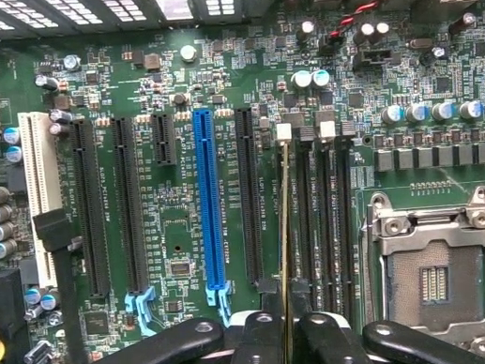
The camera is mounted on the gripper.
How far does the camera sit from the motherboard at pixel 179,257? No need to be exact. about 8 inches
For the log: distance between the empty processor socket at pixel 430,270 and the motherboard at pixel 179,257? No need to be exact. about 5 inches
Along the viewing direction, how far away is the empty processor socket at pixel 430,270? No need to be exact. about 8 inches
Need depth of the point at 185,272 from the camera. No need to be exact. about 8 inches
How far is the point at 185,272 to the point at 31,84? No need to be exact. about 5 inches
